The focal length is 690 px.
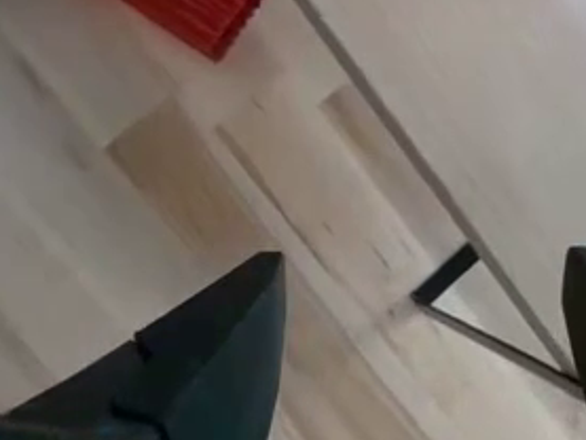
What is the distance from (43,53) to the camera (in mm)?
306

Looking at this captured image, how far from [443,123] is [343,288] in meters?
0.164

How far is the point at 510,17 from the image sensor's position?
0.196m

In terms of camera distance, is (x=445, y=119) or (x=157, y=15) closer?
(x=445, y=119)

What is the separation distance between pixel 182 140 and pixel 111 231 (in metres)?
0.052

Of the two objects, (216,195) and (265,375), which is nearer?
(265,375)

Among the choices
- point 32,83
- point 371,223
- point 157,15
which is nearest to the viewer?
point 157,15

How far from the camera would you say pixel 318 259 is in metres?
0.342

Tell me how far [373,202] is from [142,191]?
0.111 meters

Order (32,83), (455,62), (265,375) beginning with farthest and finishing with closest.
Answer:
(32,83), (455,62), (265,375)

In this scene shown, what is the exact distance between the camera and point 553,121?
20.2 centimetres

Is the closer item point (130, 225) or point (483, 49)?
point (483, 49)

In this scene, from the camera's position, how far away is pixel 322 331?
1.134ft

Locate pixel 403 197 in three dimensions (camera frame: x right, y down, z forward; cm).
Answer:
(5.7, -1.2, 34.8)

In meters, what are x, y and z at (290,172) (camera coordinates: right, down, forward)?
(0.000, -0.023, 0.335)

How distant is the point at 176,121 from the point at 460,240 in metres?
0.156

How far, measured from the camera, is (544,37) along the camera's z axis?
19.9cm

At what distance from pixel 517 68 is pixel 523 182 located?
3.5cm

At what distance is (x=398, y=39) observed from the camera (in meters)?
0.189

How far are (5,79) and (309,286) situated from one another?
6.55 inches

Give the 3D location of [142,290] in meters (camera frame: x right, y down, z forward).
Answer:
(-0.067, 0.032, 0.326)

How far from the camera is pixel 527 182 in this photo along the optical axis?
202 mm

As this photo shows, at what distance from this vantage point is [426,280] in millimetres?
355
